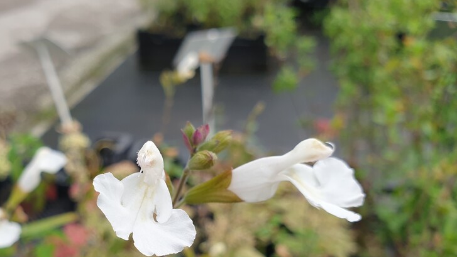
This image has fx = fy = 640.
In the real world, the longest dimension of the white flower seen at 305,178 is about 2.8 centimeters.
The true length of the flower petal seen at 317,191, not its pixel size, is 1.8 centimeters.
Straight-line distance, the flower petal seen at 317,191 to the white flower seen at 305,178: 0.4 centimeters.
